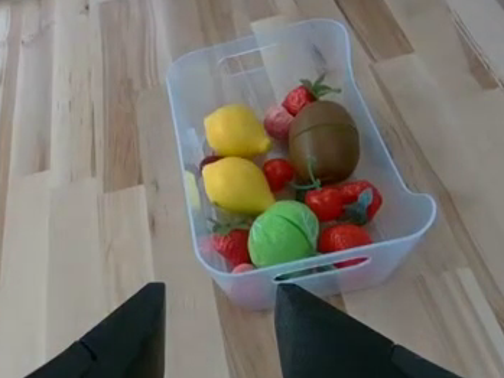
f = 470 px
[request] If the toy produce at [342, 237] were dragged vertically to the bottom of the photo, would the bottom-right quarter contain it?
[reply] yes
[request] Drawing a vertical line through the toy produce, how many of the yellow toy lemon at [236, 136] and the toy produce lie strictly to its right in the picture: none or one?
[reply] none
